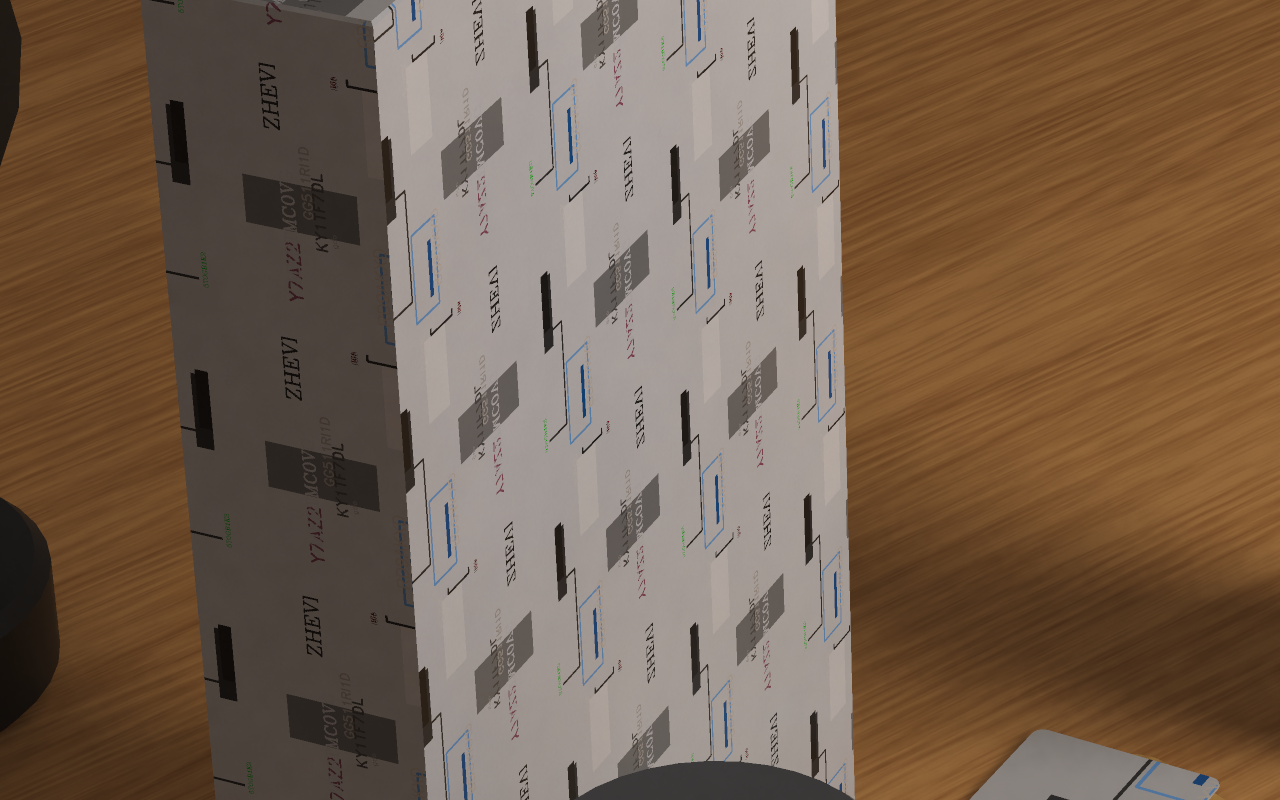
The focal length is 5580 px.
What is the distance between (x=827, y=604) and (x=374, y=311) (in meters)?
0.277

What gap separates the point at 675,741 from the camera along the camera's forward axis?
52.05 inches

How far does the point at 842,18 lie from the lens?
6.033ft

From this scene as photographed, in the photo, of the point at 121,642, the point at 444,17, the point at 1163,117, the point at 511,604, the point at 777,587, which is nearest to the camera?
the point at 444,17

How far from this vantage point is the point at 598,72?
3.972 feet

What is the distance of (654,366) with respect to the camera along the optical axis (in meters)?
1.268

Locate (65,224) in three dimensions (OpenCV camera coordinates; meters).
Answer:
(-0.179, -0.055, 1.736)

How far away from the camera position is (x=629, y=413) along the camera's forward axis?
1.261m

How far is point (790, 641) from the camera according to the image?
4.514ft

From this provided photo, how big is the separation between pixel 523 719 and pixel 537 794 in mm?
23

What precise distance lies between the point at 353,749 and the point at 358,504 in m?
0.064

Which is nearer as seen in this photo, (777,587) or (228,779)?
(228,779)

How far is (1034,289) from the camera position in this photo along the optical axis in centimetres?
167.6

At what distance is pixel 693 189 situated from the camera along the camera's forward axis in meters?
1.269

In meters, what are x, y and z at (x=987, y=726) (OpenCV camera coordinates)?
(0.092, 0.086, 1.473)

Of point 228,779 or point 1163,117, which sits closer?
point 228,779

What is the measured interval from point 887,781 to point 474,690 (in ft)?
0.855

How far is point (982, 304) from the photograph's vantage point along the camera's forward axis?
1.669 meters

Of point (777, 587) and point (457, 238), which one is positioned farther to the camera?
point (777, 587)

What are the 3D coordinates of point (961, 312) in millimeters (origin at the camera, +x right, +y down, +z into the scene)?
(96, -26, 1665)

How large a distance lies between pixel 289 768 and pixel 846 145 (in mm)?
583

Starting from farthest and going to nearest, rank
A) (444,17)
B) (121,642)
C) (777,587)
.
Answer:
(121,642), (777,587), (444,17)

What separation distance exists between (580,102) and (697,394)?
0.112m
